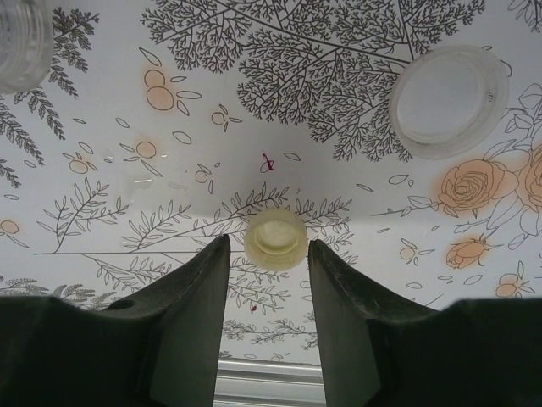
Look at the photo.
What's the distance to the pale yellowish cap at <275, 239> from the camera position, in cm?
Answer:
16.4 cm
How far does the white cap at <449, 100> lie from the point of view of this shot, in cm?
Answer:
12.9 cm
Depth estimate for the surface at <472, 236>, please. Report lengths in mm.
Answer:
165 mm
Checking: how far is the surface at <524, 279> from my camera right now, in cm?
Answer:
17.8 cm
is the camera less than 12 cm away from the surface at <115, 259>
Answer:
no
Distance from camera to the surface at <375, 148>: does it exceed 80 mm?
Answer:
yes
